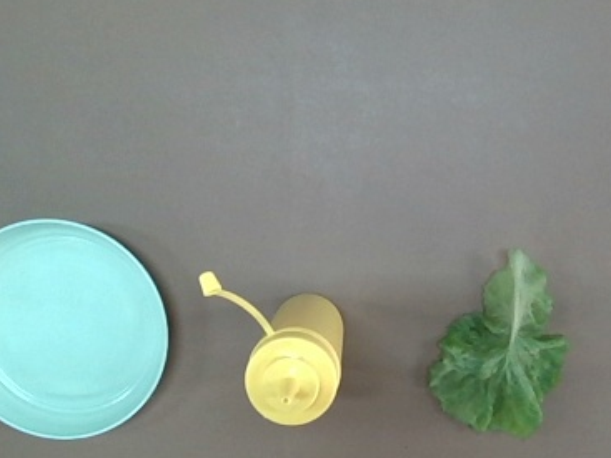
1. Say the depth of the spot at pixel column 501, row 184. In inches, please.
22 inches
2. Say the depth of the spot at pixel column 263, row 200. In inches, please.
23 inches
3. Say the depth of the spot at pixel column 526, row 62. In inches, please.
21 inches
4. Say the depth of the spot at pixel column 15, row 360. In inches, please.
24 inches
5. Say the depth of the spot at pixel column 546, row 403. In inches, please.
22 inches
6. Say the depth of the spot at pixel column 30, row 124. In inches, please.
24 inches
